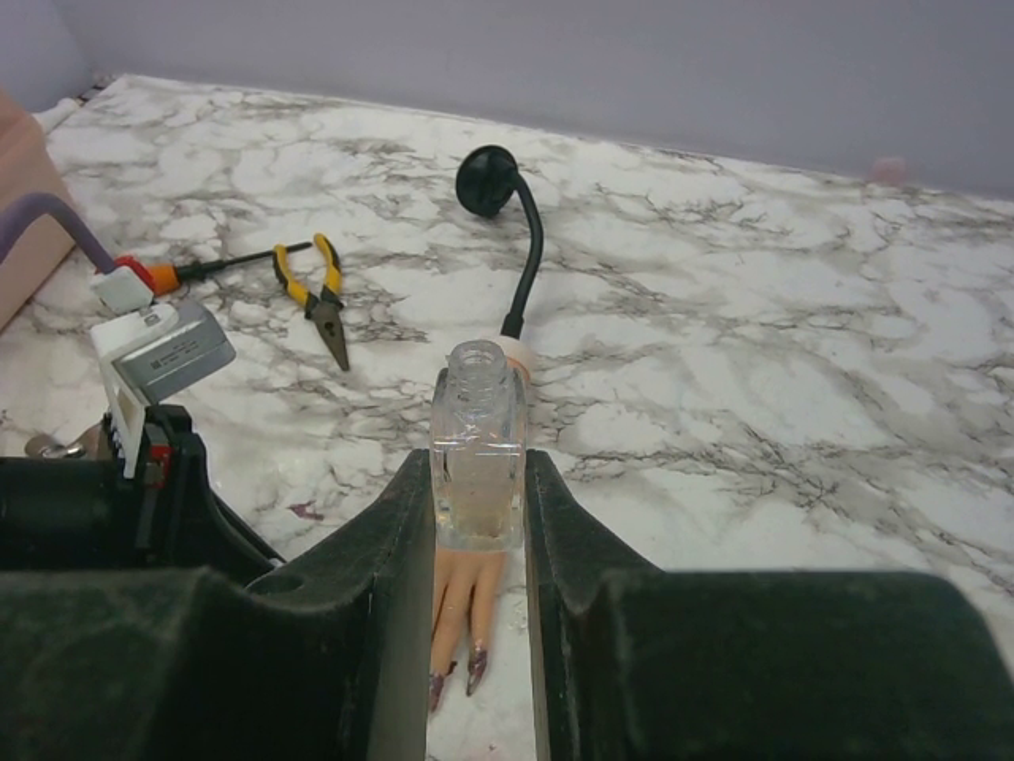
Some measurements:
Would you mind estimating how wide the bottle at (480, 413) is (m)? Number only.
0.020
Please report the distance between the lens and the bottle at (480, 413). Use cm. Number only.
13.0
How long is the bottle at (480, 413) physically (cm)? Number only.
4.7
